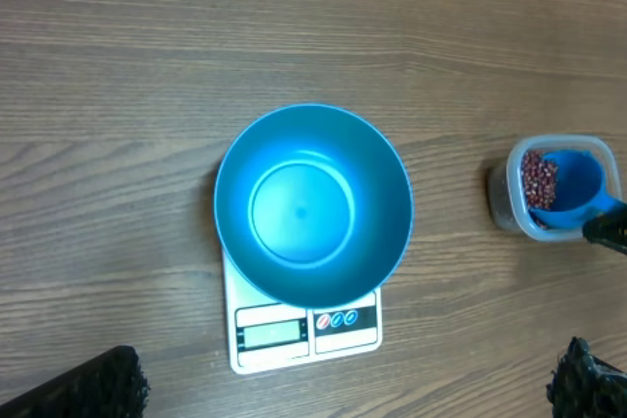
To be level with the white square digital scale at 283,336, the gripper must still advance 0.250 m.
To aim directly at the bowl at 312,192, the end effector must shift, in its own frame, down.
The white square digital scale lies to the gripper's left.
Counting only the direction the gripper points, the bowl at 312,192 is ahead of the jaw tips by 0.318 m.
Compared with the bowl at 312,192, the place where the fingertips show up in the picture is lower.
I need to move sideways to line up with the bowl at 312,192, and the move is 0.044 m to the left.
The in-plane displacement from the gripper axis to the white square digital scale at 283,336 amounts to 0.071 m to the left and 0.211 m down.
